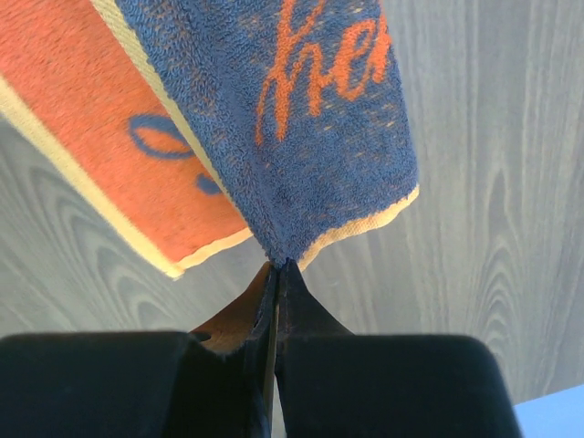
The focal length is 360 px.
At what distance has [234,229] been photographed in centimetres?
17.2

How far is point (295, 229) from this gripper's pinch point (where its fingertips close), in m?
0.02

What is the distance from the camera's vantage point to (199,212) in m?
0.17

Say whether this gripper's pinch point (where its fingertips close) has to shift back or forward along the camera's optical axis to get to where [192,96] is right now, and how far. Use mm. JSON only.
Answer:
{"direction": "back", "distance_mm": 32}

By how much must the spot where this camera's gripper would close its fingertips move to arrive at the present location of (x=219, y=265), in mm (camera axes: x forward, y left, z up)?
(47, 35, -4)

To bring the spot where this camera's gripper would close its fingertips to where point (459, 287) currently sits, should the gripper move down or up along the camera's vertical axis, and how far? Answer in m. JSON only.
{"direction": "down", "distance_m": 0.026}

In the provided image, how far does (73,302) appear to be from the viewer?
0.634 ft

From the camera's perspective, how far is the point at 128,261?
7.25 inches

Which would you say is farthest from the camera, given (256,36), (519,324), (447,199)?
(519,324)

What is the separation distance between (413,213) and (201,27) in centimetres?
14.0

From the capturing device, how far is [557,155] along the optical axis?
192 millimetres

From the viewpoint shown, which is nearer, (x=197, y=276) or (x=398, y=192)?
(x=398, y=192)

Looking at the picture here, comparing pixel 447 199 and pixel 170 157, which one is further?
pixel 447 199

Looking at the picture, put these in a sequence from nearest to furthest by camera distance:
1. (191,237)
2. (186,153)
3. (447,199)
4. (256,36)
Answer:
(256,36), (186,153), (191,237), (447,199)

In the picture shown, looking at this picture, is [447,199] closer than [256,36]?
No

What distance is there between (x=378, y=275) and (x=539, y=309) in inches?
6.05

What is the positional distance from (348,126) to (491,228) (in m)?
0.13

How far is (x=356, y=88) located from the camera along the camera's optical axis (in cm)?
12.9

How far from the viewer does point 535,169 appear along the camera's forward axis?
19.5cm

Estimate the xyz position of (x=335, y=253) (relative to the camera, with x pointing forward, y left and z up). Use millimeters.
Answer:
(206, -24, -18)

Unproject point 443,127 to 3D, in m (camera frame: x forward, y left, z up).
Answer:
(0.170, -0.071, 0.045)

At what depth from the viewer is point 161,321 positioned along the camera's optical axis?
21.3 cm

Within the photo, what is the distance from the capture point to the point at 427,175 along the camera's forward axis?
185 mm

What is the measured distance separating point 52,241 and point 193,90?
0.11 metres

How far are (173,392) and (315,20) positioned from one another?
12.0cm

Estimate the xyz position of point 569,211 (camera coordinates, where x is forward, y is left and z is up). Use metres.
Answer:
(0.219, -0.169, 0.006)

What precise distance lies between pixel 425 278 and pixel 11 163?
0.743ft
